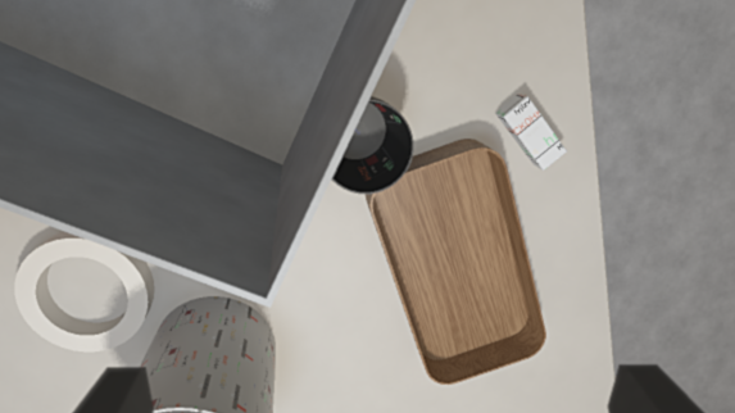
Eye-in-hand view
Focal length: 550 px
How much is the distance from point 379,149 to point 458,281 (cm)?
about 15.3 centimetres

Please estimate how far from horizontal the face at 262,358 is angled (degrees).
about 89 deg

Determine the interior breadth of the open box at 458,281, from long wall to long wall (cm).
about 11.5 centimetres

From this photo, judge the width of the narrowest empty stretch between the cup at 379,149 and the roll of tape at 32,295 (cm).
about 18.9 centimetres

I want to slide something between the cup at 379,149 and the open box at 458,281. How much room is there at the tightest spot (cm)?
about 0.7 centimetres

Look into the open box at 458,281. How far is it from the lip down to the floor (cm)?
about 4.0 centimetres

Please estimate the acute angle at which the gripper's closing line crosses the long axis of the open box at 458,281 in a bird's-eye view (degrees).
about 71 deg

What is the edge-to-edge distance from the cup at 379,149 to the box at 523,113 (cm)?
about 9.0 centimetres

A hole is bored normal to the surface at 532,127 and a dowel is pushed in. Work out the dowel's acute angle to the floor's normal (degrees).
about 0 deg

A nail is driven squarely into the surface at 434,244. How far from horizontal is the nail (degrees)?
about 90 deg

